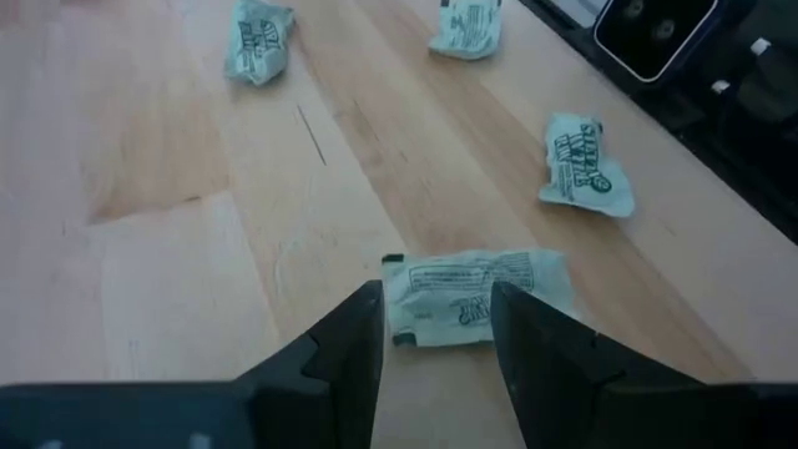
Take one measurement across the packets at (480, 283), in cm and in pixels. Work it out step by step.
Physical size ≈ 2.9 cm
Opposite edges: (479, 249), (484, 341)
Size in pixels = √((484 - 479)² + (341 - 249)²) = 92 px
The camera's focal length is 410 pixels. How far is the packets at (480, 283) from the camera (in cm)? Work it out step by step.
Depth = focal length × physical size / size in pixels = 410 × 2.9 / 92 = 12.9 cm
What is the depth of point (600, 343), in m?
0.070
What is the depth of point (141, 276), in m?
0.117
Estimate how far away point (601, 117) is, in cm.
18.3
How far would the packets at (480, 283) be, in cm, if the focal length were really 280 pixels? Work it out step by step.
Depth = focal length × physical size / size in pixels = 280 × 2.9 / 92 = 8.8 cm
